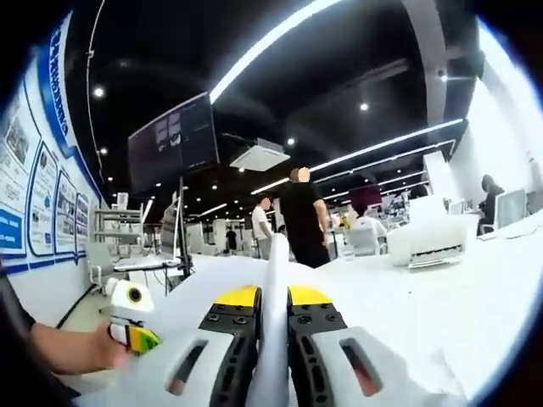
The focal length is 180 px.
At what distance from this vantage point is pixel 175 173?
0.69 meters

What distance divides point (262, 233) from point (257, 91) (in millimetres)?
2320

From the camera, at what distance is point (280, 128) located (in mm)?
3094

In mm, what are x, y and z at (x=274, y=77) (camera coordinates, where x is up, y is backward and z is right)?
(1726, -1949, 33)

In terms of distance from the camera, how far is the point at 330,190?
5776mm

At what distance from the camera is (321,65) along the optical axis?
176.0 cm

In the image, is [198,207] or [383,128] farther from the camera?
[198,207]

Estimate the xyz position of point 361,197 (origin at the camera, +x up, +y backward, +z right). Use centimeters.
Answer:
(14.3, -289.0, 157.4)

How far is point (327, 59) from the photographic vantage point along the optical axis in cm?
165.2

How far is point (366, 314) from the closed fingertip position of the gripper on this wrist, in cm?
32.1

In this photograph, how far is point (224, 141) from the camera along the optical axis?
3.19m

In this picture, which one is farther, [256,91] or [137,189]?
[256,91]

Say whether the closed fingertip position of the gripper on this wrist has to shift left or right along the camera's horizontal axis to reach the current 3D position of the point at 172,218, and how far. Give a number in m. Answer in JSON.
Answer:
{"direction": "left", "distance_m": 0.417}

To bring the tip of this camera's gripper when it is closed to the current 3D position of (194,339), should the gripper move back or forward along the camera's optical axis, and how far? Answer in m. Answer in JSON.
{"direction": "back", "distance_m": 0.076}

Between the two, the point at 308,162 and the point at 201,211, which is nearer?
the point at 308,162

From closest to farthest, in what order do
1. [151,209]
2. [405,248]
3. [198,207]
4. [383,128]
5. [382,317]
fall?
[382,317]
[405,248]
[383,128]
[151,209]
[198,207]

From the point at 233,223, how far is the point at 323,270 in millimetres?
4573

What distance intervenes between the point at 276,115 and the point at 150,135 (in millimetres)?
2449

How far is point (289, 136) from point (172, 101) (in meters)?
2.27

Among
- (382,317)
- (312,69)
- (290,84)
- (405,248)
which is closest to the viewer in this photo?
(382,317)

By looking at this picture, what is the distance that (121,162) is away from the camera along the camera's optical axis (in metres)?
2.87

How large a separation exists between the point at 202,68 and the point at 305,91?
150.7 cm

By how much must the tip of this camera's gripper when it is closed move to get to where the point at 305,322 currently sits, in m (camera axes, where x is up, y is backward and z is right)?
(0.002, 0.059, 0.004)

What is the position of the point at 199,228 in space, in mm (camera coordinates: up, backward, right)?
(-490, -3654, -1572)

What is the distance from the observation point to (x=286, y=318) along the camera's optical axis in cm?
8.1

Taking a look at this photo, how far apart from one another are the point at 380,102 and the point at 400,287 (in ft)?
10.71

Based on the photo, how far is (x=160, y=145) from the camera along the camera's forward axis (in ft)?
2.27
